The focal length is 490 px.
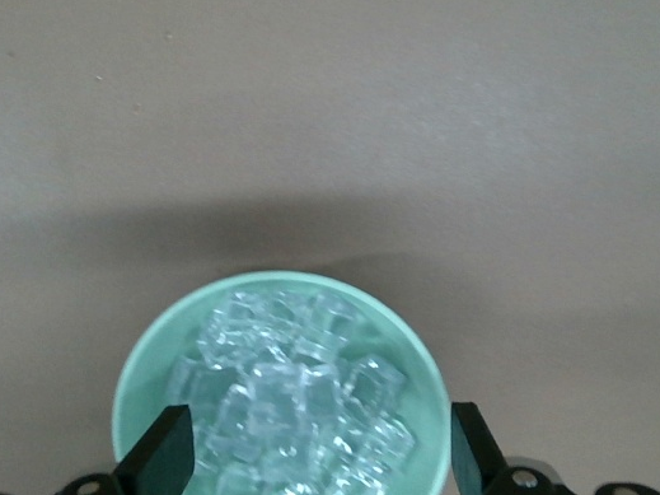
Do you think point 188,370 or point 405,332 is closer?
point 405,332

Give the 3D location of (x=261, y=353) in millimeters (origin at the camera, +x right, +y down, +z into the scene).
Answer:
(-31, 47, 224)

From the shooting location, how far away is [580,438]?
0.803ft

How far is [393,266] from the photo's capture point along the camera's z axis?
23.6 centimetres

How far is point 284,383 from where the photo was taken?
0.746ft

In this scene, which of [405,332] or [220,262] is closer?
[405,332]

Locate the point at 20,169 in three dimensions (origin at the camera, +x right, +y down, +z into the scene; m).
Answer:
(-0.146, -0.037, 0.238)

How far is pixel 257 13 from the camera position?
22.3 centimetres

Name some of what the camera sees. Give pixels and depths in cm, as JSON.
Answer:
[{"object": "cup", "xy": [277, 409], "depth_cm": 22.8}]

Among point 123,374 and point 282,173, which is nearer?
point 123,374

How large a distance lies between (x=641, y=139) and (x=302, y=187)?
162mm

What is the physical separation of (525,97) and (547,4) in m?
0.042

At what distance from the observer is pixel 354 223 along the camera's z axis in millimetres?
234

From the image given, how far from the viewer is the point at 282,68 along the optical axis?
22.6cm

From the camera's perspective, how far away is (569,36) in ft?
0.713

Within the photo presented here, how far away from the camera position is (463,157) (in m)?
0.228

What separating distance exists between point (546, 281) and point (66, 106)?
0.242m

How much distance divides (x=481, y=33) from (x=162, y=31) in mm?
146
